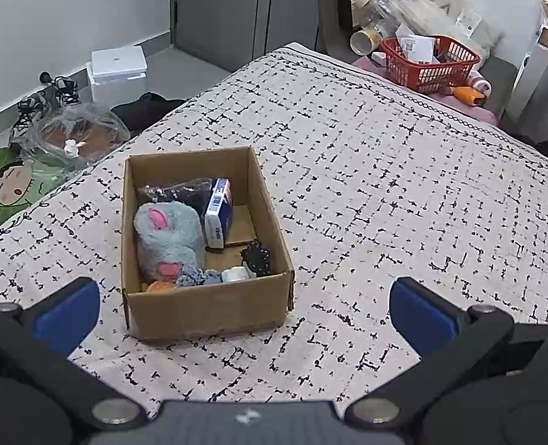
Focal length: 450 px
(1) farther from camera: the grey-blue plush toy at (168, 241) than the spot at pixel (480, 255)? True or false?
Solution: false
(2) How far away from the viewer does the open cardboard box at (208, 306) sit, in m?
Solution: The z-distance from the camera to the open cardboard box at (208, 306) is 0.391 meters.
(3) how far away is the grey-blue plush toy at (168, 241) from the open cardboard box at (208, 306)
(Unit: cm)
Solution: Measured point to point, the open cardboard box at (208, 306) and the grey-blue plush toy at (168, 241) are 8.7 centimeters apart.
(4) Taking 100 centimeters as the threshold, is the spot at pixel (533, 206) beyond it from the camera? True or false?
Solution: false
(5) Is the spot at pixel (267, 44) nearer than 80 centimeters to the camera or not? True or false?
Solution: false
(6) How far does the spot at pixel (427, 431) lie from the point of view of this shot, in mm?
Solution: The spot at pixel (427, 431) has a depth from the camera of 58 millimeters.
